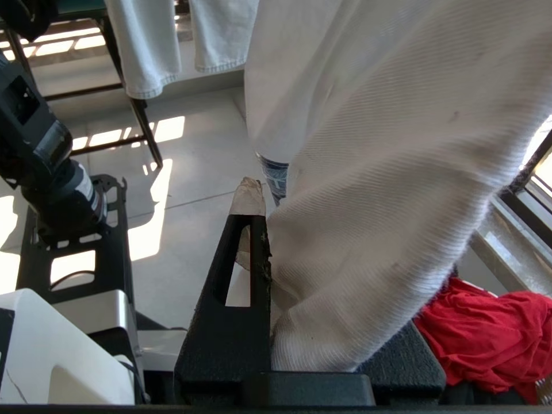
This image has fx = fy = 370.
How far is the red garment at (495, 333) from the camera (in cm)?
59.9
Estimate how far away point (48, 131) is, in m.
0.448
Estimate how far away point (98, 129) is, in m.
1.381
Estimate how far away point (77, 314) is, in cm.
47.6
